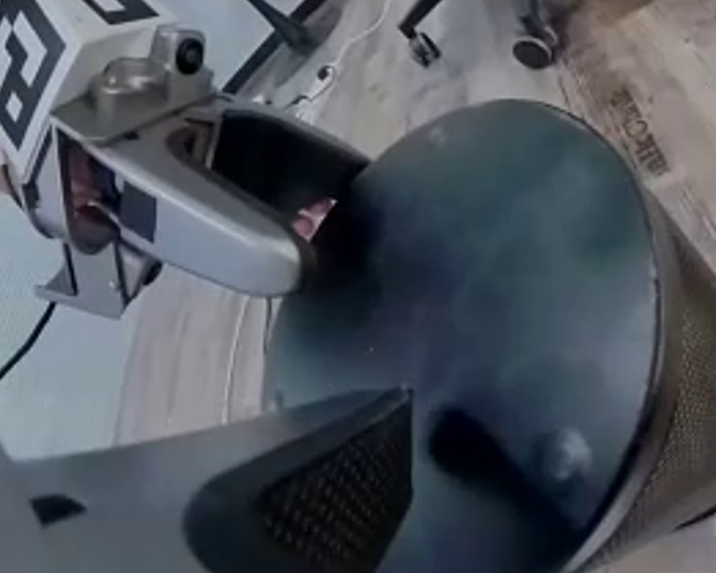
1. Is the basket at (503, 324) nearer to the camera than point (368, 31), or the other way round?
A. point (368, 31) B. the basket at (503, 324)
B
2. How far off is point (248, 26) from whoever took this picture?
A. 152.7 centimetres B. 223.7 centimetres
B
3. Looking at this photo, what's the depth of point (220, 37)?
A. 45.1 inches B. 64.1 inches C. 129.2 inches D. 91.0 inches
D
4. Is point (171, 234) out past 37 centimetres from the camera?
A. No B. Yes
A
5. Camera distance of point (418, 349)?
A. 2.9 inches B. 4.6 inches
B
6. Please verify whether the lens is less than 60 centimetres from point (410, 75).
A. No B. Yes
A
